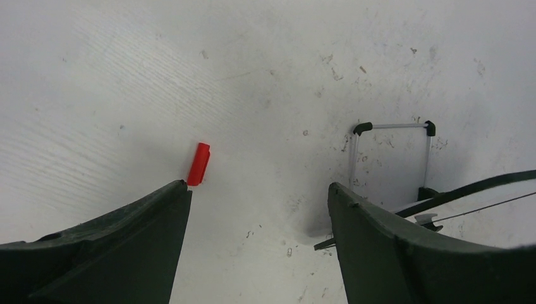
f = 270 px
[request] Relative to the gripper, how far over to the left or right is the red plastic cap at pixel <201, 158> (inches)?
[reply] left 2.3
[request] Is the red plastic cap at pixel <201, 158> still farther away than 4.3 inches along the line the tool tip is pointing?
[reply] Nope
